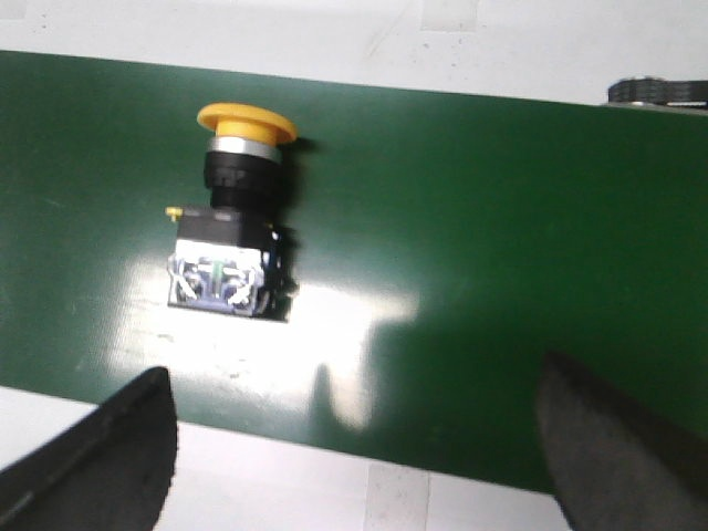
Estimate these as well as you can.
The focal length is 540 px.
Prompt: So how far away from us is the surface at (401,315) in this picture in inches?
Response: Roughly 8.6 in

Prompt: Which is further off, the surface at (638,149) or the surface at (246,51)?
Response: The surface at (246,51)

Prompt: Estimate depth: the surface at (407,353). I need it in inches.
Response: Roughly 8.5 in

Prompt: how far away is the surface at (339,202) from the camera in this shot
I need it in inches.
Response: Roughly 9.0 in

